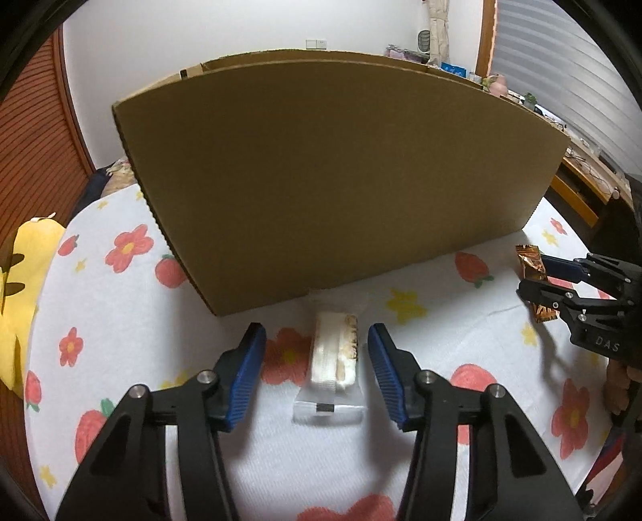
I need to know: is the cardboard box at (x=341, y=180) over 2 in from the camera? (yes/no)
Yes
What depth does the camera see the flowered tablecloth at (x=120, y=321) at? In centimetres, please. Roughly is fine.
13 cm
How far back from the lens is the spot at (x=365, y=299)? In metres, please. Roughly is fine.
0.15 m
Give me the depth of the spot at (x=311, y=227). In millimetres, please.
102 mm
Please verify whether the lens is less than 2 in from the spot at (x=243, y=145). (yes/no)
No
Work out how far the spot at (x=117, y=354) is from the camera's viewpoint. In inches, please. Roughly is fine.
4 in
